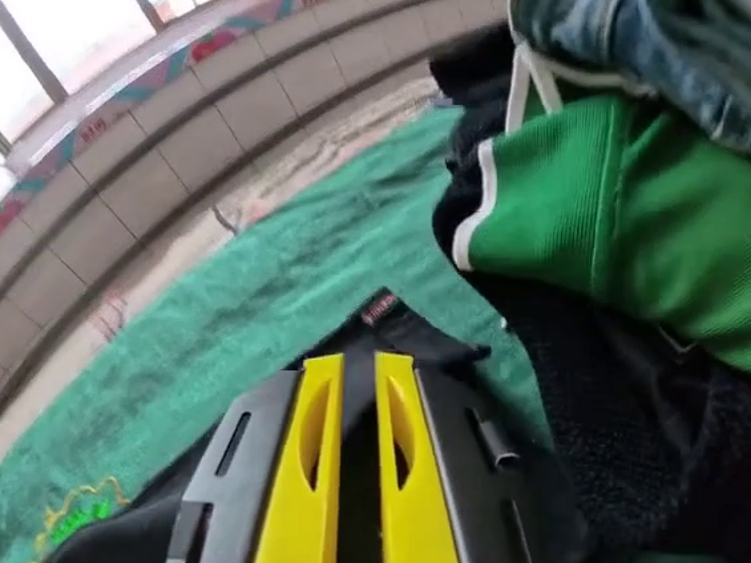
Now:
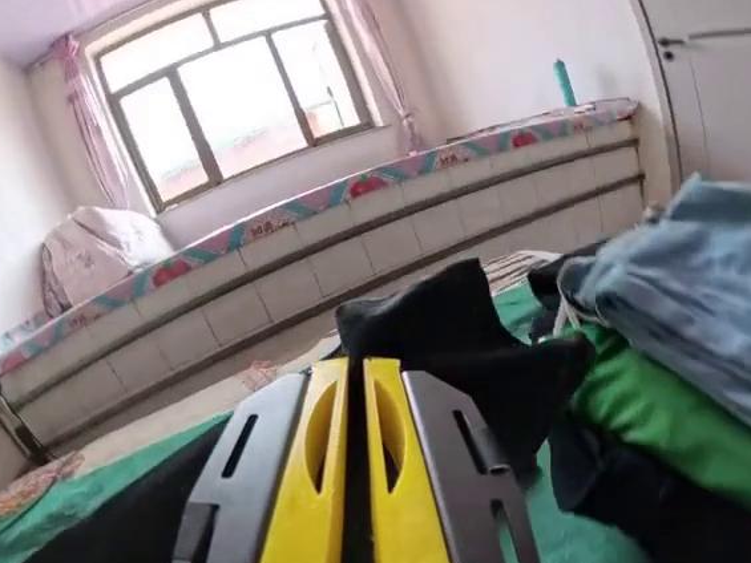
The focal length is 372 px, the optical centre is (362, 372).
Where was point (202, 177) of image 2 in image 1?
[46, 102]
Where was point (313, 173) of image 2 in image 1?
[159, 56]
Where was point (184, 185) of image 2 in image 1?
[29, 118]
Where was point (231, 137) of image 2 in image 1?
[75, 52]
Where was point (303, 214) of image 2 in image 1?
[140, 97]
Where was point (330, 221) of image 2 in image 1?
[174, 97]
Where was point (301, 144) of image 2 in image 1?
[149, 34]
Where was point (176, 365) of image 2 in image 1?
[45, 322]
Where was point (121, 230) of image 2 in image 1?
out of view
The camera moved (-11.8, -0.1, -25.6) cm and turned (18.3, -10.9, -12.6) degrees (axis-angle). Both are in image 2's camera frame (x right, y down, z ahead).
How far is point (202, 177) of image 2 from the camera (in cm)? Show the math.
In image 1: (46, 102)
Lens distortion: too large to triangulate
Depth ≈ 374.9 cm
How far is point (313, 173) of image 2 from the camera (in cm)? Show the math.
In image 1: (159, 56)
Lens distortion: too large to triangulate
Depth ≈ 388.6 cm
